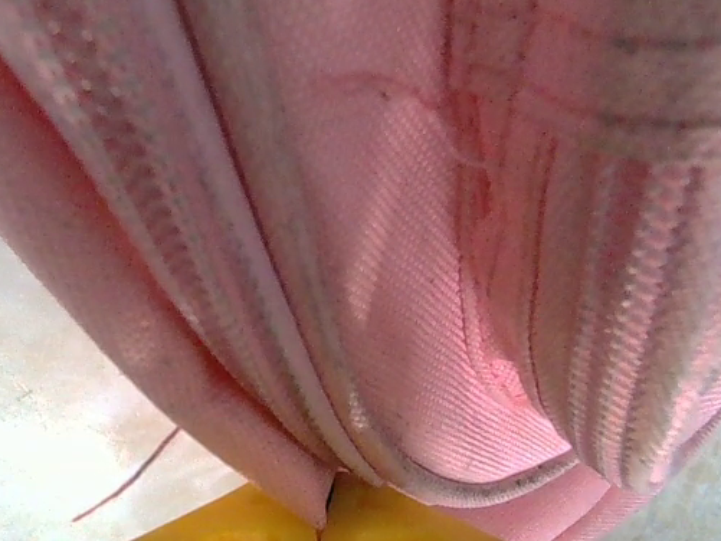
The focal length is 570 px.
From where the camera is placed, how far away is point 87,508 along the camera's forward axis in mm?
153

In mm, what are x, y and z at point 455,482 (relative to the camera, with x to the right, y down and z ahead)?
(15, 35, 92)

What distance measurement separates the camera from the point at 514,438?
0.308 ft

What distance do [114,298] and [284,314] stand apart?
19mm

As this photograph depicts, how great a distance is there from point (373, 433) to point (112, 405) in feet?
0.33

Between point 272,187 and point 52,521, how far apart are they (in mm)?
140

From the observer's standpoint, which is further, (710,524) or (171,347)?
(710,524)

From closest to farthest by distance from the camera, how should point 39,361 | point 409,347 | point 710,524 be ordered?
point 409,347 < point 39,361 < point 710,524

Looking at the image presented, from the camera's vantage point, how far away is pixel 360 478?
8.4cm

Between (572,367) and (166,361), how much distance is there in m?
0.05

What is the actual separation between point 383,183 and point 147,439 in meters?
0.13

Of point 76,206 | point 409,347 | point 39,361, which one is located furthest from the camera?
point 39,361

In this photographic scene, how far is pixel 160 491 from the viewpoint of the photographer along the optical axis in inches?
6.54

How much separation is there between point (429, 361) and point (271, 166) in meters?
0.04

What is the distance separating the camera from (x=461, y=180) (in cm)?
7.3

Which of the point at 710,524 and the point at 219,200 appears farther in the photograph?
the point at 710,524

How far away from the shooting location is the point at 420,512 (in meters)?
0.07

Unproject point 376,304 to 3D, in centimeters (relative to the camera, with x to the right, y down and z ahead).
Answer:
(0.2, 0.4, 7.3)

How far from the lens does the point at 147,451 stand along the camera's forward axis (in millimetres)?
160

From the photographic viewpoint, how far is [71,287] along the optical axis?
60mm

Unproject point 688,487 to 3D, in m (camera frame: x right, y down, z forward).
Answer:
(0.250, 0.165, 0.441)

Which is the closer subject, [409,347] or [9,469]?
[409,347]

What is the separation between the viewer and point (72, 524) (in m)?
0.15
